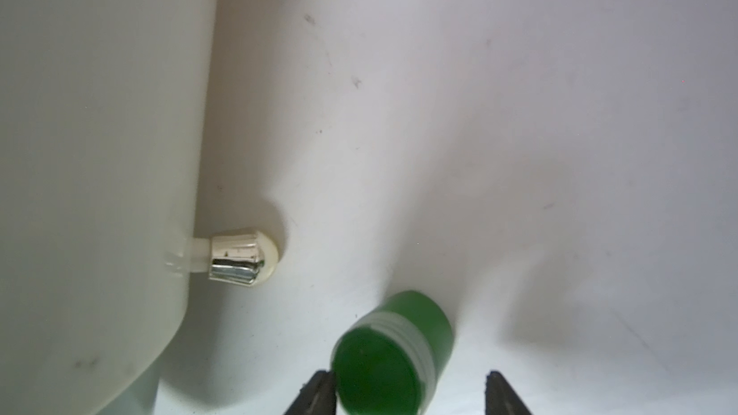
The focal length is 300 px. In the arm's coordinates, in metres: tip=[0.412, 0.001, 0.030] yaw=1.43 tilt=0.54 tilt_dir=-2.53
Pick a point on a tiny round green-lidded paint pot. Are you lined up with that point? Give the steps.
Tiny round green-lidded paint pot: pixel (390, 354)
Where the gripper would land: (405, 387)
Error right in the picture: about -0.003 m
Error up in the picture: about 0.013 m
Picture right, in the arm's axes = (cos(yaw), sin(yaw)) = (cos(1.43), sin(1.43)) = (0.140, 0.990)
Picture up, in the arm's axes = (-sin(yaw), cos(yaw)) = (-0.990, 0.140)
Move = error right * picture right + error up * picture up = -0.003 * (0.140, 0.990) + 0.013 * (-0.990, 0.140) = (-0.013, -0.001) m
New position = tip + move = (0.412, 0.001) + (-0.013, -0.001) = (0.399, 0.000) m
Distance to move = sqrt((-0.013)^2 + (-0.001)^2) = 0.013 m
Lined up (within 0.02 m)? 0.013 < 0.02, so yes
